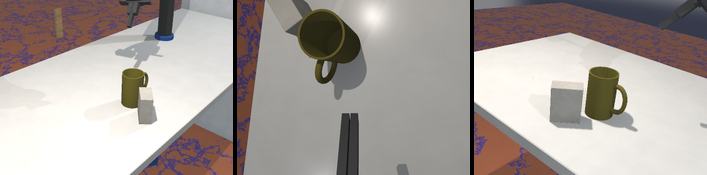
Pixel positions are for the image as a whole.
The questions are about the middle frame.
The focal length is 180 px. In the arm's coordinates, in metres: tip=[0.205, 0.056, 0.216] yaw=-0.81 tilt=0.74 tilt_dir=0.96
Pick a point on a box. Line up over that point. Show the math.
Box: pixel (287, 8)
Spot straight below the gripper: (379, 90)
Gap right in the picture ≈ -0.125 m
Gap up in the picture ≈ 0.130 m
Picture right, in the arm's axes = (cos(yaw), sin(yaw)) = (cos(-0.81), sin(-0.81)) = (0.689, -0.724)
Picture up, in the arm's axes = (-sin(yaw), cos(yaw)) = (0.724, 0.689)
Move = gap right * picture right + gap up * picture up = -0.125 * (0.689, -0.724) + 0.130 * (0.724, 0.689) = (0.008, 0.180) m
New position = tip + move = (0.205, 0.056) + (0.008, 0.180) = (0.213, 0.236) m
Distance to move = sqrt(0.008^2 + 0.180^2) = 0.180 m
Lined up to begin with (within 0.02 m)? 0.180 >= 0.02, so no
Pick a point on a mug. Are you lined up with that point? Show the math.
Mug: pixel (326, 40)
Spot straight below the gripper: (379, 90)
Gap right in the picture ≈ -0.094 m
Gap up in the picture ≈ 0.093 m
Picture right, in the arm's axes = (cos(yaw), sin(yaw)) = (cos(-0.81), sin(-0.81)) = (0.689, -0.724)
Picture up, in the arm's axes = (-sin(yaw), cos(yaw)) = (0.724, 0.689)
Move = gap right * picture right + gap up * picture up = -0.094 * (0.689, -0.724) + 0.093 * (0.724, 0.689) = (0.003, 0.132) m
New position = tip + move = (0.205, 0.056) + (0.003, 0.132) = (0.208, 0.188) m
Distance to move = sqrt(0.003^2 + 0.132^2) = 0.132 m
Lined up (within 0.02 m)? 0.132 >= 0.02, so no
